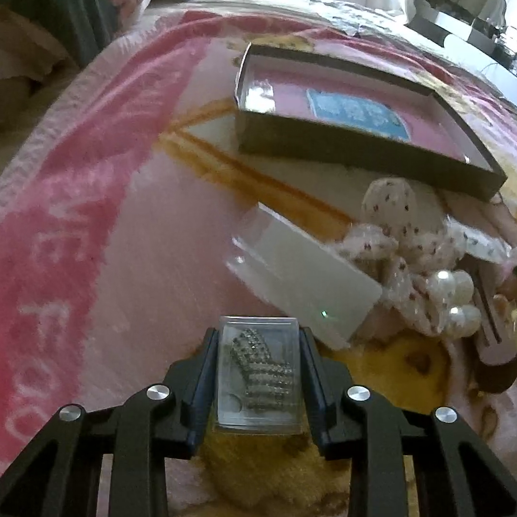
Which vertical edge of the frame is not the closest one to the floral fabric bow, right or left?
left

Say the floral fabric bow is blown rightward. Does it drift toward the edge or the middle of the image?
the edge

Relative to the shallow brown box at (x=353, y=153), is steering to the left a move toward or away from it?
away from

